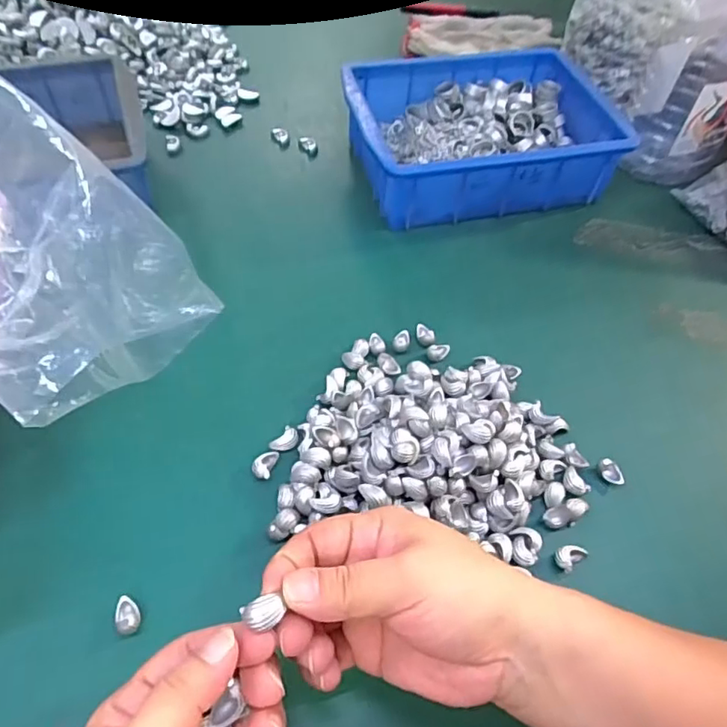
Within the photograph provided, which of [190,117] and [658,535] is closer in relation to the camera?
[658,535]

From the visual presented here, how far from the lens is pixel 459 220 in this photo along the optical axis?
0.520 m

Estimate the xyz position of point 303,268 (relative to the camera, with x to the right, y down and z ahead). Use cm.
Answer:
(-5.2, -8.2, 47.9)

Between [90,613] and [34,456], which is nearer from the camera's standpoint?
[90,613]

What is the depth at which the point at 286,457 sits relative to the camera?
0.372m

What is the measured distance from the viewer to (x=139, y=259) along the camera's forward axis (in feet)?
1.319

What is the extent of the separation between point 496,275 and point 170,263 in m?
0.276

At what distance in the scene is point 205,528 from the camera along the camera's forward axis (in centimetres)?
34.3

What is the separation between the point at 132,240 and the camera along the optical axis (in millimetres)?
396

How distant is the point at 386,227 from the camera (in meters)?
0.517

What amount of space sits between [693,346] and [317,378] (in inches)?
11.92

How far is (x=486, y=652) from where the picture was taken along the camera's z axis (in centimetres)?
22.5

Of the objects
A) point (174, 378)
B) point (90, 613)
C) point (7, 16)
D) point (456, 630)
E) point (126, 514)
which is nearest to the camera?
point (456, 630)

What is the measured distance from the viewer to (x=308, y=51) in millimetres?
703

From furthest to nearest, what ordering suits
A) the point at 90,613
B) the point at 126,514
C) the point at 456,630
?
1. the point at 126,514
2. the point at 90,613
3. the point at 456,630

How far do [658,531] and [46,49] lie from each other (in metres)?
0.710

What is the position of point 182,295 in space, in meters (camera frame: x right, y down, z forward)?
(-0.138, -0.052, 0.428)

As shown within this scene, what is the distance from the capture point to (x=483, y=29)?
2.341 feet

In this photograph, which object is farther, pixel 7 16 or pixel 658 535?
pixel 7 16

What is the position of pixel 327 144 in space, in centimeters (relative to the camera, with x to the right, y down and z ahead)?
(-3.8, -22.9, 58.6)

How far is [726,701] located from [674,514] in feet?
0.523

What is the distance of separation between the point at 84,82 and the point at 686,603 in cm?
65.1

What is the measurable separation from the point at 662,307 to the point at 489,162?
192 millimetres
